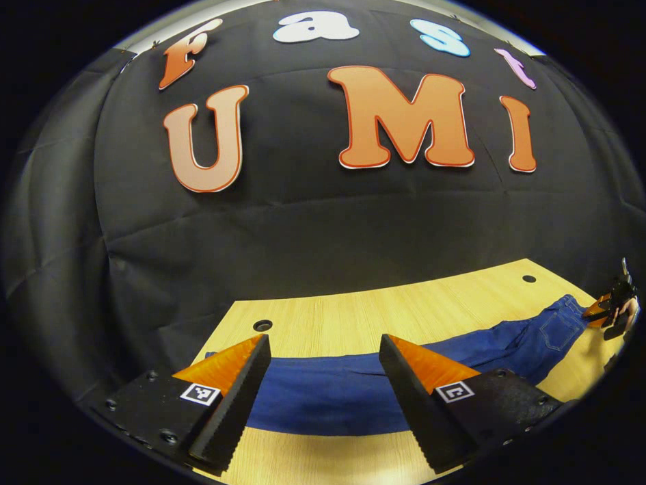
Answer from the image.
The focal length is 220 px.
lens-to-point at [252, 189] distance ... 20.6 inches
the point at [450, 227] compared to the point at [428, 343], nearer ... the point at [428, 343]
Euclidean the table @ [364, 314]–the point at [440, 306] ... 7.9 inches
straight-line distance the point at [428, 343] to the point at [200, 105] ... 34.1 inches
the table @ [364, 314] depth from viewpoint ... 21.4 inches
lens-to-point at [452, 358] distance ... 11.5 inches
